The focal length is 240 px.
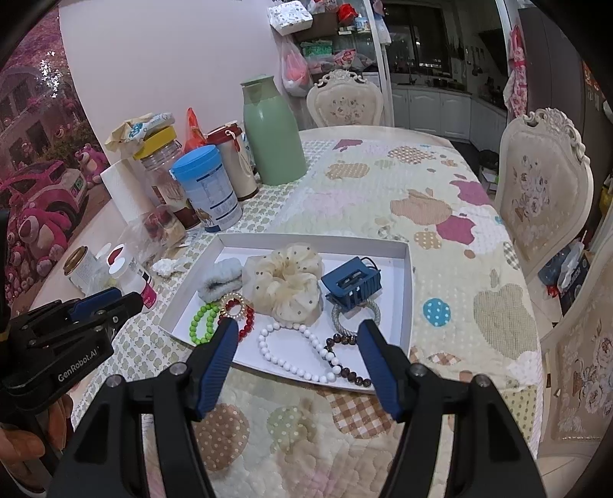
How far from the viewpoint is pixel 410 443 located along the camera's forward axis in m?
0.044

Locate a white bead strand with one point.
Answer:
[303,354]

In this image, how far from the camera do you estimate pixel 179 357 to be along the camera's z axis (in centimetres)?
29.9

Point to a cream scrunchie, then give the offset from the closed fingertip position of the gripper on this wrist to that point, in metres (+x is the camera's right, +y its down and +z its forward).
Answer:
(286, 282), offset (-0.014, -0.010, 0.184)

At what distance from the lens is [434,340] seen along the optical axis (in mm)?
236

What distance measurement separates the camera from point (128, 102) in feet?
1.321

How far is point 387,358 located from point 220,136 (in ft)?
1.676

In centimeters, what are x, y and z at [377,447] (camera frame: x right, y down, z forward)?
(8.4, 18.9, 17.3)

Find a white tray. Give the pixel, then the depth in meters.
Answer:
[409,284], 0.274 meters

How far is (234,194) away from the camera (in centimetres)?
49.2

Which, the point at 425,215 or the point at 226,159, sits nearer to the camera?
the point at 425,215

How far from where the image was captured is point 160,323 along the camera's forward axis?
311 mm

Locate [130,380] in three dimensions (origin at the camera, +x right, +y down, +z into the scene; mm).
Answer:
(-271, 194, 278)

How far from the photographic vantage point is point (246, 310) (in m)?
0.321

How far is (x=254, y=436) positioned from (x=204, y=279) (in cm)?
22.7

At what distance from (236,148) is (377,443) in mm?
559

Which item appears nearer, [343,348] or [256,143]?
[343,348]

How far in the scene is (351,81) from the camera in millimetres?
1101

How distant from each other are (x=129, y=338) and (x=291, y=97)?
61.82 inches

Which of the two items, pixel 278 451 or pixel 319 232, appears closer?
pixel 278 451
